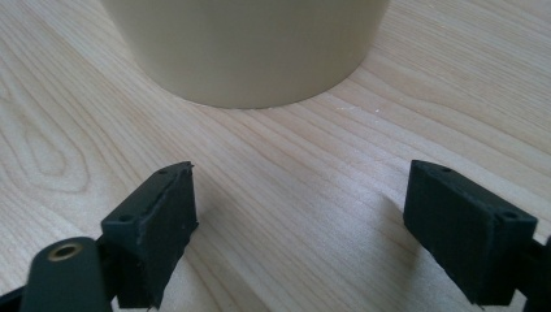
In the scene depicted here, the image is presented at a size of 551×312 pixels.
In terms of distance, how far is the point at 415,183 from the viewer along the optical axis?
82mm

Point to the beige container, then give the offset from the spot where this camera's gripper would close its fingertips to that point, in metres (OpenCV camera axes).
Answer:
[247, 44], offset (-0.018, -0.044, -0.016)

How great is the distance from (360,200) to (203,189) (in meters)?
0.059

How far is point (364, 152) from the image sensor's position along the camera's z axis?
11.5 centimetres

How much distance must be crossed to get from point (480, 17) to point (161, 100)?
0.178 m

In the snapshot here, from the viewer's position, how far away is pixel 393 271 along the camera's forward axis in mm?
93

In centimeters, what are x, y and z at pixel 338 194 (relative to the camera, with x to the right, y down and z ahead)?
(2.4, 1.5, 10.6)

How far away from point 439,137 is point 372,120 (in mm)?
29

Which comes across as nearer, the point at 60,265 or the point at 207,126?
the point at 60,265

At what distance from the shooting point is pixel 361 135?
11.9 cm

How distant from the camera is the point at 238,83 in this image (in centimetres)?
11.2

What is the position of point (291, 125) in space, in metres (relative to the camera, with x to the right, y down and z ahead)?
(0.007, -0.013, 0.122)

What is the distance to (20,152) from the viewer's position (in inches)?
4.57

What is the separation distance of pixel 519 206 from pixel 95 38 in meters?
0.210

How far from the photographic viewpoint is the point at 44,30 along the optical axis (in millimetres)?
155

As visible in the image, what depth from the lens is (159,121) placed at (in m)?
0.123

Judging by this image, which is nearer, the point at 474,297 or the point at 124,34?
the point at 474,297

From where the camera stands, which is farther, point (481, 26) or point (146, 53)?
point (481, 26)
